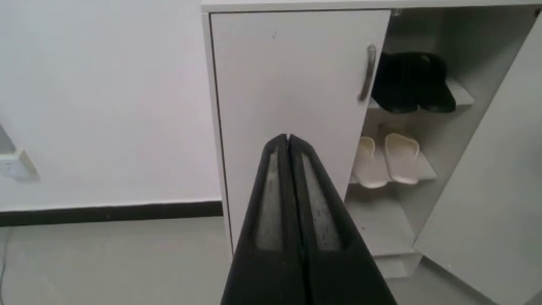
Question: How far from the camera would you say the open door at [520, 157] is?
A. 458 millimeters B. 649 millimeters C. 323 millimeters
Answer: B

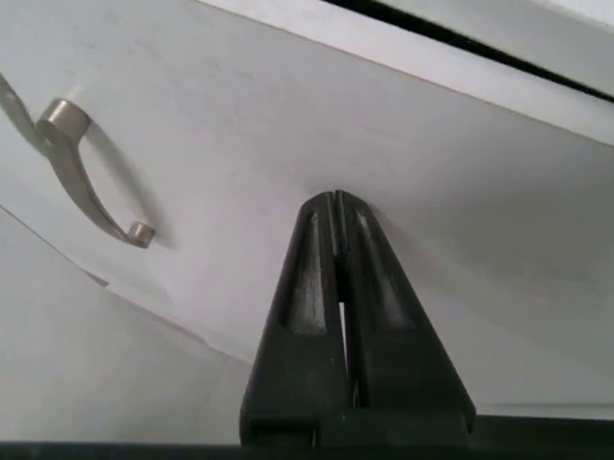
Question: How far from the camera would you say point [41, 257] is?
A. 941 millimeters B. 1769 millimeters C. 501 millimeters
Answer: A

